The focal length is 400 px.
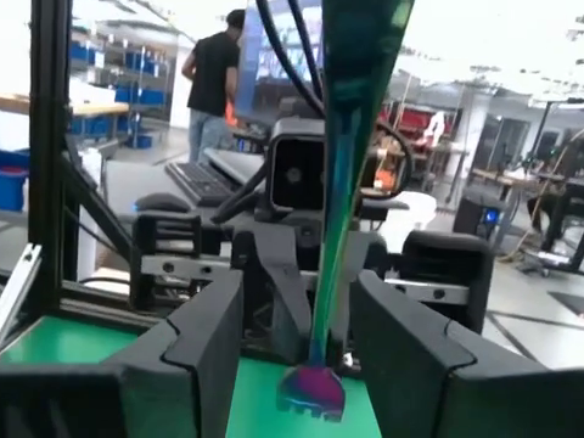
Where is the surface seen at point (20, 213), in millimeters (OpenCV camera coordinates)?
(-1463, -29, 1998)

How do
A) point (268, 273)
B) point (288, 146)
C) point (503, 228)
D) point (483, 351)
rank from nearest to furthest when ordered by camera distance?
point (483, 351)
point (268, 273)
point (288, 146)
point (503, 228)

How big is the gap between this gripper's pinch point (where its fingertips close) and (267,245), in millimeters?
86

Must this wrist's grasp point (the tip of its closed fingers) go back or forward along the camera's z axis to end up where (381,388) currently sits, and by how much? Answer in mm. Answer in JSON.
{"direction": "back", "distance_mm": 24}

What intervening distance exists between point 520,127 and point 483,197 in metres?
1.050

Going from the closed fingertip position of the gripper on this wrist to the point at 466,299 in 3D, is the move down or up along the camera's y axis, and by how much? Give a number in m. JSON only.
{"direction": "down", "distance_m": 0.022}

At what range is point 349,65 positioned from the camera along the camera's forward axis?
7.0 cm

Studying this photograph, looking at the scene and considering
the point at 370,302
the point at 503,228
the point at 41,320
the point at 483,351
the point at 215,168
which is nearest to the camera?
the point at 483,351

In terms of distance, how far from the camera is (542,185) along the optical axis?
4120 millimetres

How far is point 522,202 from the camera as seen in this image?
454.8cm

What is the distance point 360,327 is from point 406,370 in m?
0.023

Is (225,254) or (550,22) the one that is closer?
(225,254)

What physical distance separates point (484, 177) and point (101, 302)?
511.8 cm

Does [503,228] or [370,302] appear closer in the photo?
[370,302]

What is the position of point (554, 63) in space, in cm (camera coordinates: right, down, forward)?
(299.0, -177.9, 476.9)

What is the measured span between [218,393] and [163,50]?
19.742ft

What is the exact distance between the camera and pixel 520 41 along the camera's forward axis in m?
4.835

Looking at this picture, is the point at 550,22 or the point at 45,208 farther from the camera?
the point at 550,22

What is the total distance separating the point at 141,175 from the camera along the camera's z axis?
1205 mm

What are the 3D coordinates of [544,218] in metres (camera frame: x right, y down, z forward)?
(2.607, -0.005, 4.308)

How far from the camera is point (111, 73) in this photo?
5.163 m

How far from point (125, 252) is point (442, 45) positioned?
5508 mm

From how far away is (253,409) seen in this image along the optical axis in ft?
1.509

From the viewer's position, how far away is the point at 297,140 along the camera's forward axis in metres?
0.220

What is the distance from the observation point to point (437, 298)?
206mm

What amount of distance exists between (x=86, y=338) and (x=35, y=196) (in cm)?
20.2

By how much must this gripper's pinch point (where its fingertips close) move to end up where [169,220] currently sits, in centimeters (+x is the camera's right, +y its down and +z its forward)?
(-6.9, -1.8, 10.4)
